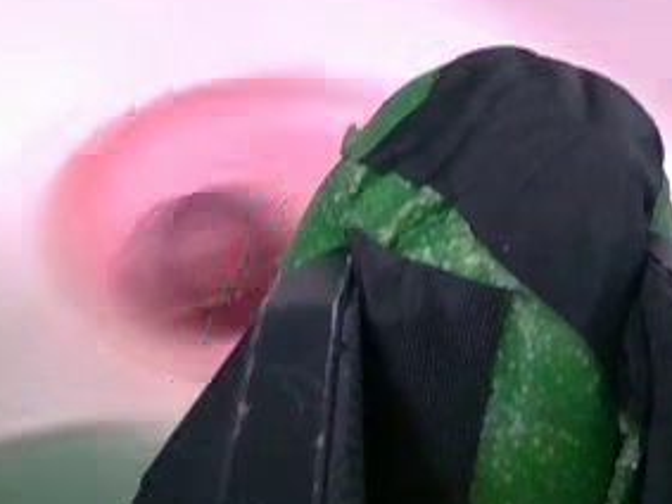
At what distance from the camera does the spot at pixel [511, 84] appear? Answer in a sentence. Along the camera's viewing axis, the spot at pixel [511, 84] is 9.6 cm out.
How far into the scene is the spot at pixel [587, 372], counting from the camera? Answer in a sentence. The estimated depth of the spot at pixel [587, 372] from the camera is 7.9 cm.
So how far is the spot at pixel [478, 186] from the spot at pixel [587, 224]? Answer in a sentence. Going straight from the spot at pixel [478, 186] to the spot at pixel [587, 224] covers 1.1 cm.
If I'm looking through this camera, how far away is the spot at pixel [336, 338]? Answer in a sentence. From the viewpoint of this photo, the spot at pixel [336, 338] is 7.3 cm away.
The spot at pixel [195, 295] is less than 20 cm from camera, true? No
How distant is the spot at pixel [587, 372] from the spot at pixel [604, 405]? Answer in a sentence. The direct distance between the spot at pixel [604, 405] and the spot at pixel [587, 372] works out to 0.4 cm.
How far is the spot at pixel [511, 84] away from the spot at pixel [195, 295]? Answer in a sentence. The distance of the spot at pixel [511, 84] from the spot at pixel [195, 295] is about 26.4 cm.
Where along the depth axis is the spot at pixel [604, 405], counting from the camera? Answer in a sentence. The camera is separated from the spot at pixel [604, 405] by 8.0 cm.
